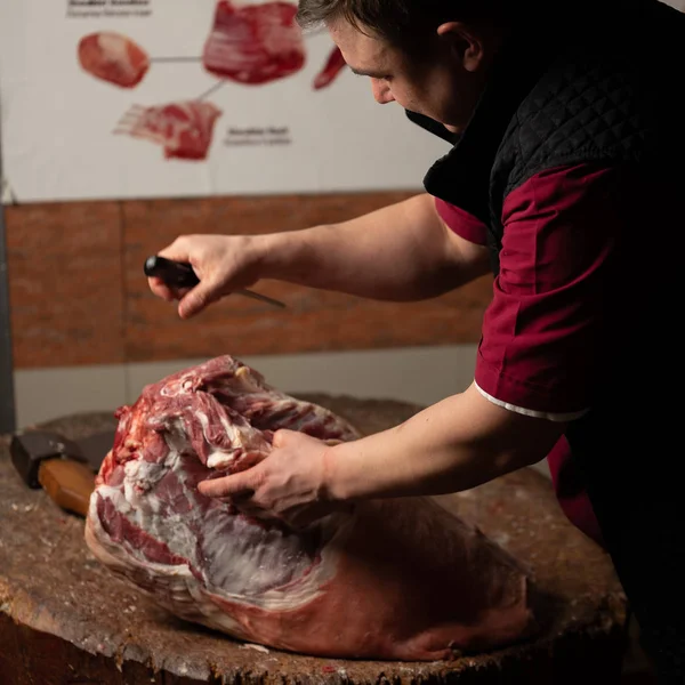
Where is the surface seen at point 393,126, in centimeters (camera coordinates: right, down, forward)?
(13, -55, 253)

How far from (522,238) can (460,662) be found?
2.22 ft

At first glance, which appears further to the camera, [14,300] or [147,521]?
[14,300]

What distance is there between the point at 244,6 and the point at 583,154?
1.58 metres

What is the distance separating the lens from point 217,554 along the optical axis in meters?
1.47

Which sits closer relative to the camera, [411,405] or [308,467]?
[308,467]

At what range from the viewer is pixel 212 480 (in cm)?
142

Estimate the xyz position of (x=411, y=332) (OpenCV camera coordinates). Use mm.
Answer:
(217, -30, 3131)

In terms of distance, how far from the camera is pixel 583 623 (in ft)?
5.08

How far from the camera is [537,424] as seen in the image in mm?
1146

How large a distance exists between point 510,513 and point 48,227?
1602 millimetres

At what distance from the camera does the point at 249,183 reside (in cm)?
252

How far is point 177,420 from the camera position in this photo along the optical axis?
147 cm

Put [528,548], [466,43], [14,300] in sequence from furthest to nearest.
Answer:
1. [14,300]
2. [528,548]
3. [466,43]

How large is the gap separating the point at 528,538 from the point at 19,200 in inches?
57.2

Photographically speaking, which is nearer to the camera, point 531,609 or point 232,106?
point 531,609

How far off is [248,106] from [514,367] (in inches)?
61.4

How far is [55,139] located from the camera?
240cm

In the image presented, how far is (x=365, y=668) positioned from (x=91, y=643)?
39cm

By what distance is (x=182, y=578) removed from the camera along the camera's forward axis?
4.75 ft

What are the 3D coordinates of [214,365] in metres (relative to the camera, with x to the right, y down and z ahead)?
(-0.20, 0.04, 1.54)

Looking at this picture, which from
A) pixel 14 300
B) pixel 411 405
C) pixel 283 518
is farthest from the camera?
pixel 14 300

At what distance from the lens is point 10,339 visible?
2.56 meters
